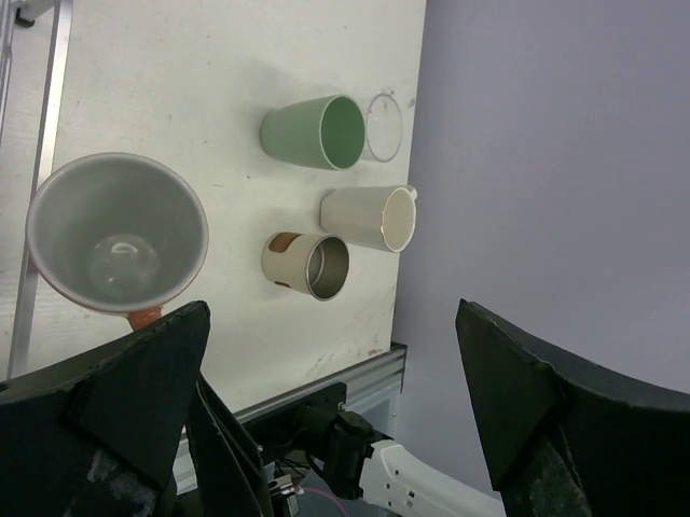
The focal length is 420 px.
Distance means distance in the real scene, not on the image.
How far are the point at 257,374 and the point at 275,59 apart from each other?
1.264 feet

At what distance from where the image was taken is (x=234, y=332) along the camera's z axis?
1.640 ft

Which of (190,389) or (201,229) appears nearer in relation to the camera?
(190,389)

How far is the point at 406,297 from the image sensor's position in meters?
0.84

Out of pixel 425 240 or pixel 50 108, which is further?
pixel 425 240

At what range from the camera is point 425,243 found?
808 millimetres

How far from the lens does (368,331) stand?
2.406ft

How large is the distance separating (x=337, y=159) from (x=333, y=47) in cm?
19.1

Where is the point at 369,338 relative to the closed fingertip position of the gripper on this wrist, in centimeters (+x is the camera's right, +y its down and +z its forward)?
(3.9, 11.1, 59.2)

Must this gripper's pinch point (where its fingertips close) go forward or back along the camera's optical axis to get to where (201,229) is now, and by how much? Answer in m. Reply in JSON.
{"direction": "forward", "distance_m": 0.038}

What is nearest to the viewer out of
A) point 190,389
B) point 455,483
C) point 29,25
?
point 190,389

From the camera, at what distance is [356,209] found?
1.763ft

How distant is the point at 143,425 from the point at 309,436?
0.49m

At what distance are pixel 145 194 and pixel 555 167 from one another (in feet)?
2.12

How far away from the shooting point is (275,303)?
0.55 meters

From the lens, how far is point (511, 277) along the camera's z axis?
713mm

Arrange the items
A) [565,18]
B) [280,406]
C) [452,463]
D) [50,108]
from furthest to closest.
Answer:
[452,463]
[565,18]
[280,406]
[50,108]

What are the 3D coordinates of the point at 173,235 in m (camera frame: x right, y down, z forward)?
(-0.082, -0.012, 0.193)

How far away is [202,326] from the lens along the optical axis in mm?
146

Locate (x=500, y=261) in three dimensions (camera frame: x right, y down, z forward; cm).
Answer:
(25.7, -0.1, 72.4)

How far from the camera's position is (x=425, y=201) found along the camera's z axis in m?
0.80

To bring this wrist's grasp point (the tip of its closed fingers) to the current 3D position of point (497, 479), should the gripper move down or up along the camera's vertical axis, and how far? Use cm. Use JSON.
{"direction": "down", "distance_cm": 3.2}

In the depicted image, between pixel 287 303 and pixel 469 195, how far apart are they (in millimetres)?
393

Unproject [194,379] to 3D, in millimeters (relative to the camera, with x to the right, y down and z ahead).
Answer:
(-51, 39, 137)

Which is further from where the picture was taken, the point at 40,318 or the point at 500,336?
the point at 40,318

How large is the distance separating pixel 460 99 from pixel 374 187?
1.082 ft

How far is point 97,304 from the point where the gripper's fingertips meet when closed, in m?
0.09
